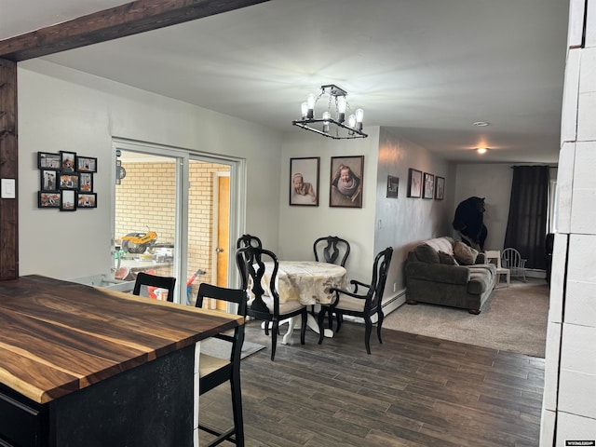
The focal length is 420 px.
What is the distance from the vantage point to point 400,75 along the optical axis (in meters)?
2.92

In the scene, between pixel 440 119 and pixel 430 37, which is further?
pixel 440 119

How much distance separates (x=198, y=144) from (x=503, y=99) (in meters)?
2.79

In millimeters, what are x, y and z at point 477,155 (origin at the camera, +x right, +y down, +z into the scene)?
(3125, -1193, 7309)

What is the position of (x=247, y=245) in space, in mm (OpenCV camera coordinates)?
(-579, 250, 4785)

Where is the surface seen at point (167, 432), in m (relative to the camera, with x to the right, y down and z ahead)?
(-0.51, 0.81, 1.62)

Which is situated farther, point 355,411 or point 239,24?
point 355,411

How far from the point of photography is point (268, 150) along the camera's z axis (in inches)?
205

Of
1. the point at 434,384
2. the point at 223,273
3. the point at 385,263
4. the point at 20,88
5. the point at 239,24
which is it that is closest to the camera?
the point at 239,24

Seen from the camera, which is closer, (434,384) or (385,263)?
(434,384)

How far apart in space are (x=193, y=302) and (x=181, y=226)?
839 mm

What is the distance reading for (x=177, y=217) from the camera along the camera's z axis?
4.07 m

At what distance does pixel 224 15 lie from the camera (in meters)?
2.08

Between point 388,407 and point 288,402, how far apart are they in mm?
698

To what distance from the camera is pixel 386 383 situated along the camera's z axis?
3289mm

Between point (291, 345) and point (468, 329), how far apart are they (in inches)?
86.9

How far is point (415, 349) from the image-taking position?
4082 millimetres

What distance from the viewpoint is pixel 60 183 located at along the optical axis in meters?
2.99

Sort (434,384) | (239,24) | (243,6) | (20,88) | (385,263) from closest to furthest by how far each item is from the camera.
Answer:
(243,6)
(239,24)
(20,88)
(434,384)
(385,263)

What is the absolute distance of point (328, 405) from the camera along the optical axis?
2.90 meters

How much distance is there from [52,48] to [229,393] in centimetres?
245

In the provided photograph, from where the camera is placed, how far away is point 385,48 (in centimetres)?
242

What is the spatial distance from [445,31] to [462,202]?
23.6ft
